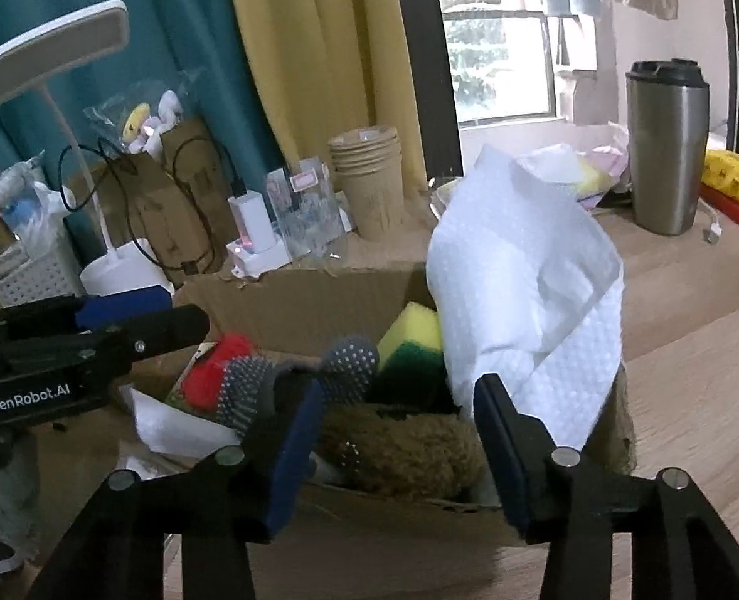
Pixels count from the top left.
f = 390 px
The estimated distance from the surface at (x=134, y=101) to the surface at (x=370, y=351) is 40.1 cm.
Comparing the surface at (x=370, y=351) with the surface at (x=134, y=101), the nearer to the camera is the surface at (x=370, y=351).
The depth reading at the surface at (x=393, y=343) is 15.7 cm.
